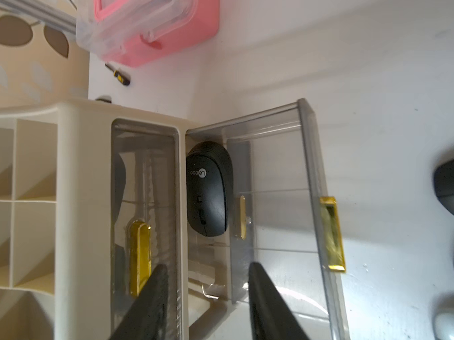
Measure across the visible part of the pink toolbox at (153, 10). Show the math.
Actual size ≈ 25.8 cm
Edge pixels: (78, 10), (219, 10)
Size in the image = 219 − 78 = 141 px
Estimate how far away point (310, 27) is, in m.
0.288
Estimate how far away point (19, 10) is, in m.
0.567
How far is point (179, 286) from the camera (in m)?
0.187
